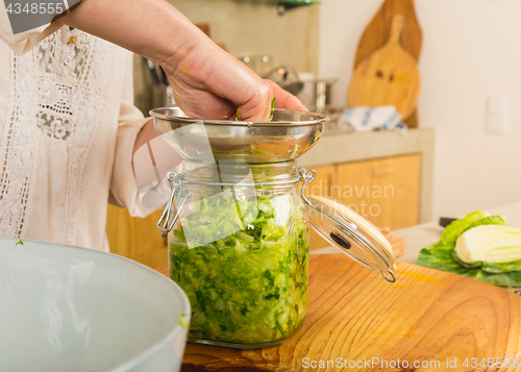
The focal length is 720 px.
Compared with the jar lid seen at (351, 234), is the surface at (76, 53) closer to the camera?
nope
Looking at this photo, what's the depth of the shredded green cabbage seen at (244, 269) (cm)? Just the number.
53.9
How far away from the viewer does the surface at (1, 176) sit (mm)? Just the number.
740
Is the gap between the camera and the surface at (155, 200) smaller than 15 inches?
nope
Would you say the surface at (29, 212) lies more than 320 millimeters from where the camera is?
yep
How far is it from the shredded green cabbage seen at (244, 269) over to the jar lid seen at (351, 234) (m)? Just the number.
0.108
